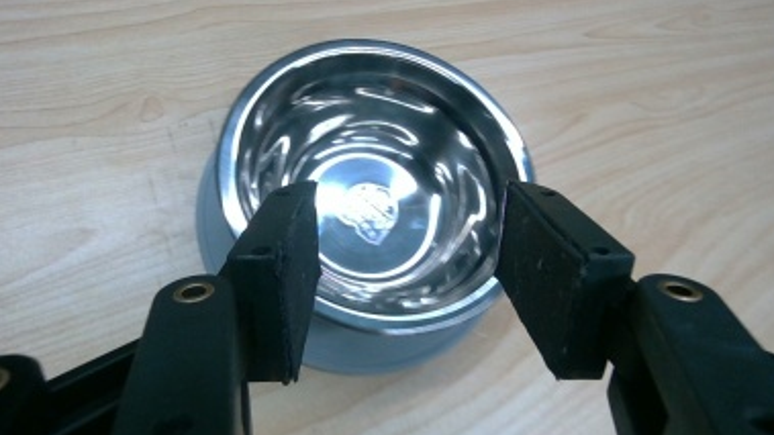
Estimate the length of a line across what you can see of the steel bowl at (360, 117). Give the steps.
True size ≈ 13.1 cm
Opposite edges: (247, 85), (483, 311)
Apparent size = √((483 - 247)² + (311 - 85)²) = 327 px
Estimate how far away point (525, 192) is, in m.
0.103
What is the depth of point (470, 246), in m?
0.210
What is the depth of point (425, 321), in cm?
16.6
